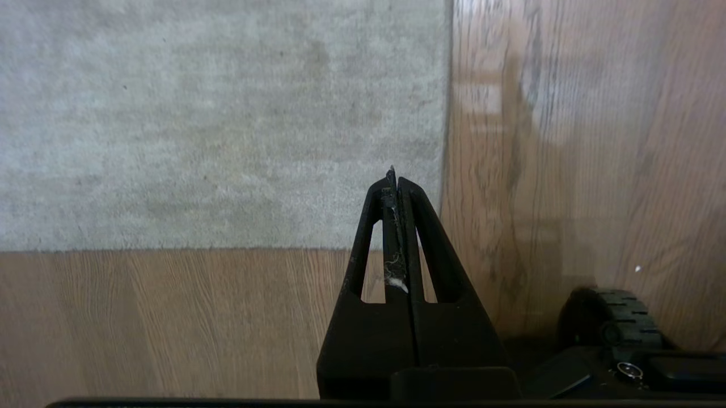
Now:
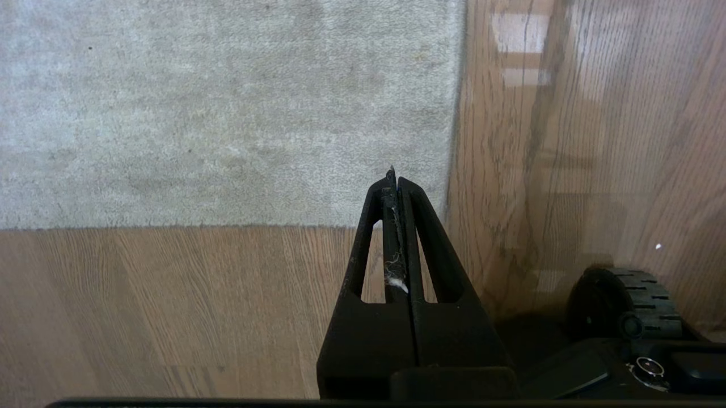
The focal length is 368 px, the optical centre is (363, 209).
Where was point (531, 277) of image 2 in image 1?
[521, 299]
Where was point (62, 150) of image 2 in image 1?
[88, 176]
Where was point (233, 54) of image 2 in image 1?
[249, 92]
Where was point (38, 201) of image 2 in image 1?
[59, 224]
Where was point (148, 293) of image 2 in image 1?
[154, 316]
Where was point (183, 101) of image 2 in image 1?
[202, 133]
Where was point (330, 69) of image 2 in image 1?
[334, 106]
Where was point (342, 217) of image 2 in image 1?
[343, 240]
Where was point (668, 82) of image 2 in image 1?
[629, 118]
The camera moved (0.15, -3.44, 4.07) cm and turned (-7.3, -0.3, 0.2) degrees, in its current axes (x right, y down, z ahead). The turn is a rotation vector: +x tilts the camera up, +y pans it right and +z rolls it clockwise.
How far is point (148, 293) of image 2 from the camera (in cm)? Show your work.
Same point in image 1: (154, 316)
Lens distortion: small
Without the rotation = (154, 316) rotated by (7.3, 0.3, -0.2) degrees = (163, 267)
Disparity in y = 267 − 293 = -26 px
Pixels from centre = 267 − 209 = 58 px
Depth = (focal length × move down − pixels from centre × move ahead) ÷ disparity = (368 × (-3.44) − 58 × 4.07) ÷ (-26) = (-1265.92 − 236.06) ÷ (-26) = -1501.98 ÷ (-26) = 57.8 cm
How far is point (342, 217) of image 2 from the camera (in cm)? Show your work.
Same point in image 1: (343, 240)
Lens distortion: small
Without the rotation = (343, 240) rotated by (7.3, 0.3, -0.2) degrees = (345, 193)
Disparity in y = 193 − 217 = -24 px
Pixels from centre = 193 − 209 = -16 px
Depth = (focal length × move down − pixels from centre × move ahead) ÷ disparity = (368 × (-3.44) − (-16) × 4.07) ÷ (-24) = (-1265.92 − (-65.12)) ÷ (-24) = -1200.8 ÷ (-24) = 50.0 cm
